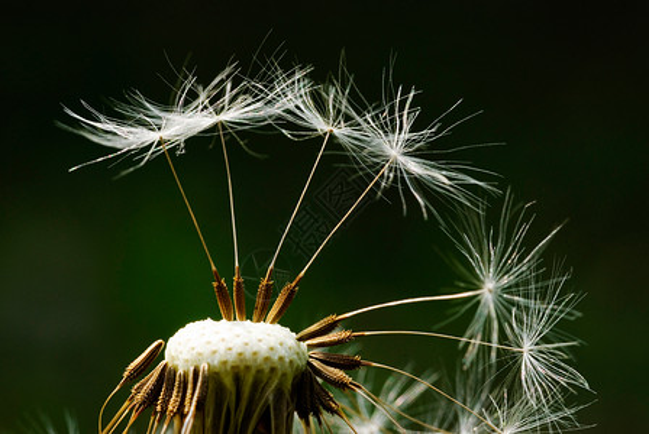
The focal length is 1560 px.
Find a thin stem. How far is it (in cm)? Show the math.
Pixel: (435, 336)
Edge pixels: (354, 332), (523, 349)
Apparent span = sqrt((523 - 354)^2 + (349 - 332)^2) = 170 px
True span: about 1.1 cm
Distance = focal length * true span / apparent span = 1560 * 1.1 / 170 = 10.1 cm
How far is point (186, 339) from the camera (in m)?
0.096
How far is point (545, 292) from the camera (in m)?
0.116
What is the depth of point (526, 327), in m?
0.112
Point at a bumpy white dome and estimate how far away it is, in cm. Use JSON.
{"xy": [238, 347], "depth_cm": 9.4}
